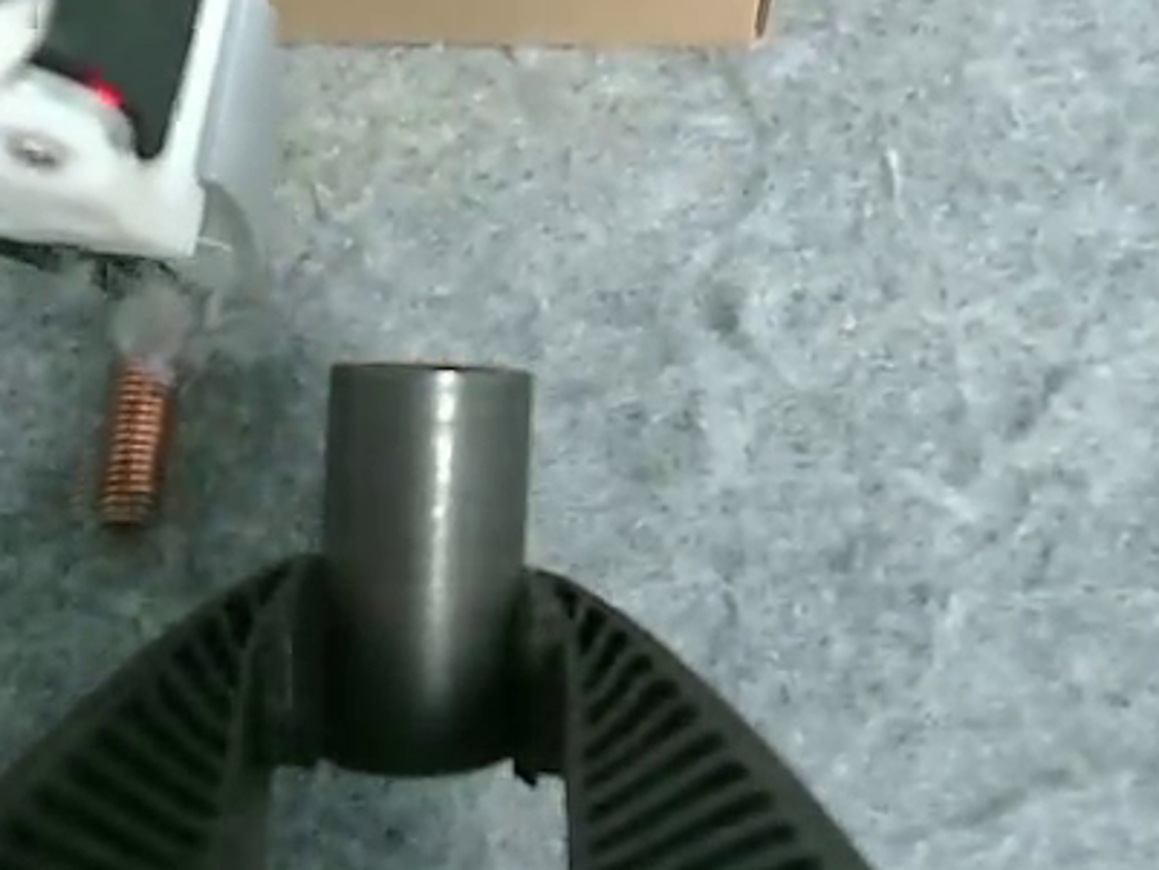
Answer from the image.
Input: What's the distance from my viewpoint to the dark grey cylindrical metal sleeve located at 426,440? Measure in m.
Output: 0.106 m
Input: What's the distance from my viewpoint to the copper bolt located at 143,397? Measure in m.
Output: 0.193 m
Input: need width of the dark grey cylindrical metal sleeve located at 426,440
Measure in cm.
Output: 1.7 cm
